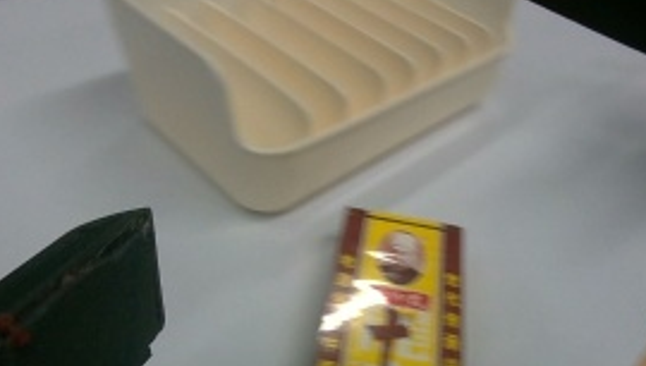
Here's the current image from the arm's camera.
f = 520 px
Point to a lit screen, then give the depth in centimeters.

Not in the image.

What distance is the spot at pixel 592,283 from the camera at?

26.1 cm.

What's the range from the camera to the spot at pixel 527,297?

25.1 cm.

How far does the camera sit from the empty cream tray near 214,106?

23.9 cm.

